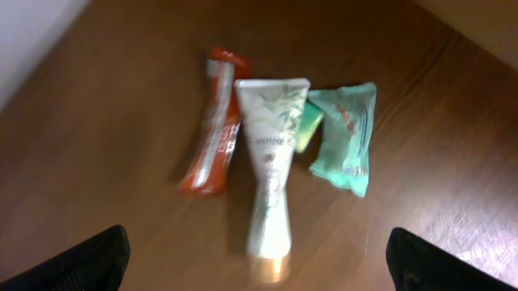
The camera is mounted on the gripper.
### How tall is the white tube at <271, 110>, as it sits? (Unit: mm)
62 mm.

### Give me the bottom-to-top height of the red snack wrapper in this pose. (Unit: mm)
35 mm.

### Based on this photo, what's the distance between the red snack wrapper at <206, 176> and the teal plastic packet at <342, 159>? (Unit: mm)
149 mm.

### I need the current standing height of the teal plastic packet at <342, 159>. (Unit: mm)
48 mm.

